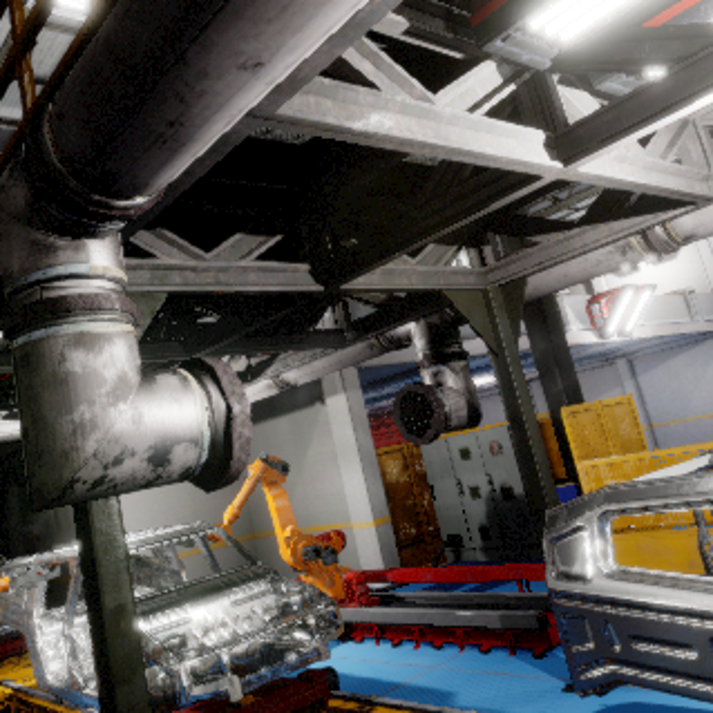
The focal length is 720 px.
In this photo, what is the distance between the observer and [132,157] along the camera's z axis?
7.29ft

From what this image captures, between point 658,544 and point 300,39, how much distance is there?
9.06m

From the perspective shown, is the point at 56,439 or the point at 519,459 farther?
the point at 519,459

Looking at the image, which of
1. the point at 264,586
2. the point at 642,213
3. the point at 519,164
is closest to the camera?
the point at 519,164

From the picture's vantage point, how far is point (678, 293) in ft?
80.4

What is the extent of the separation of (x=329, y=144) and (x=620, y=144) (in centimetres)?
186

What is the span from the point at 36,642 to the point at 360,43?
723 cm

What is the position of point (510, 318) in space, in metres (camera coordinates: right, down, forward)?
(1.36, -0.36, 6.52)

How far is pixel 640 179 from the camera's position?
14.3 feet

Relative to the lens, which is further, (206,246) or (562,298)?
(562,298)

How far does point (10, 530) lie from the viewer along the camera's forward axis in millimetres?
16049

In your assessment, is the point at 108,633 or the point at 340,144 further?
the point at 340,144

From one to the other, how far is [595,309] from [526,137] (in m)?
17.7

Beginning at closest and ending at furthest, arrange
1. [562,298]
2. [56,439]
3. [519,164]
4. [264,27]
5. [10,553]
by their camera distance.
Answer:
[264,27] → [56,439] → [519,164] → [10,553] → [562,298]

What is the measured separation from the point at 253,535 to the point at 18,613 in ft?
25.2

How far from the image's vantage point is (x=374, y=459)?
12.9 m

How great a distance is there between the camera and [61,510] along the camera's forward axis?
14.2 m

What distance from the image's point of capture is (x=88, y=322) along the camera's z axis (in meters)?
2.70

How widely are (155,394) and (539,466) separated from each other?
4.24 meters

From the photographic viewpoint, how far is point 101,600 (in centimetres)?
357

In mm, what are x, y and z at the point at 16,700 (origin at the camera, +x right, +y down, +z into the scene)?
(-4246, 4246, 8864)

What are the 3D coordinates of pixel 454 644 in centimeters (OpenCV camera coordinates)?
(103, 312, 814)

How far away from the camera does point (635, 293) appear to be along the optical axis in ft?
64.8
